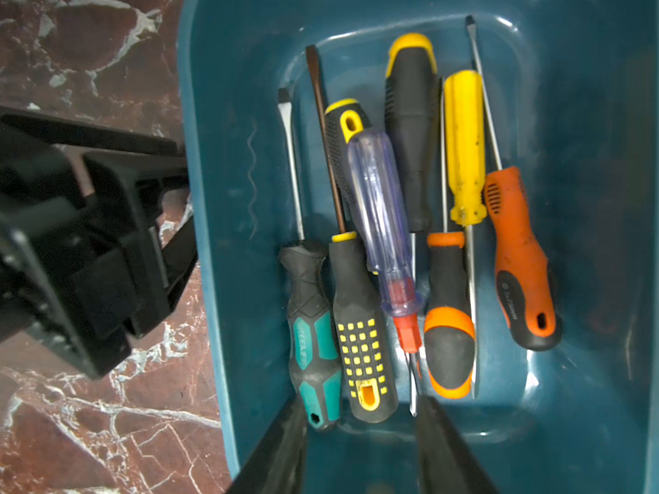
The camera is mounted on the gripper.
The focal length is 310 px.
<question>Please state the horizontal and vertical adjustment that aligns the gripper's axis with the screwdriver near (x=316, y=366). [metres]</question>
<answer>Shift 0.023 metres to the left and 0.040 metres down.</answer>
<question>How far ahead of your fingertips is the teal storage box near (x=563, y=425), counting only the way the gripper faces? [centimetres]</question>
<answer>Estimated 3.3 centimetres.</answer>
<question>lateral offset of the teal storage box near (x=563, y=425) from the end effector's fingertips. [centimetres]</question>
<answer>9.9 centimetres to the right or so.</answer>
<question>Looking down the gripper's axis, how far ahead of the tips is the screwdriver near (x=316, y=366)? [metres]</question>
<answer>Roughly 0.053 metres ahead of the tips.</answer>
